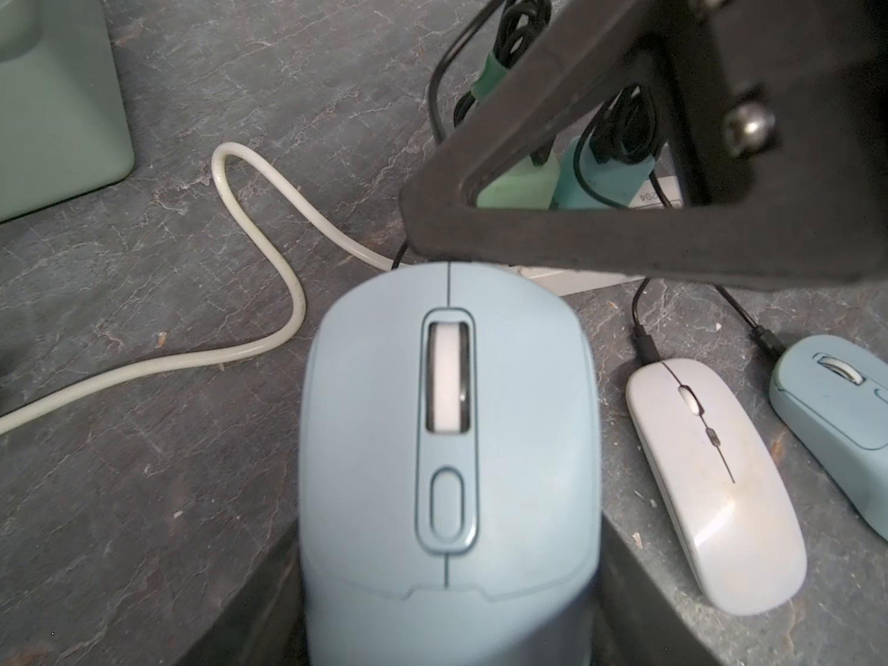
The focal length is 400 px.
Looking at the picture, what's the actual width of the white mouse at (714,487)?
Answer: Probably around 56 millimetres.
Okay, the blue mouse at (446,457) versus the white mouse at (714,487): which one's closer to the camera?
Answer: Going with the blue mouse.
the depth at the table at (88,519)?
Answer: The depth is 188 millimetres.
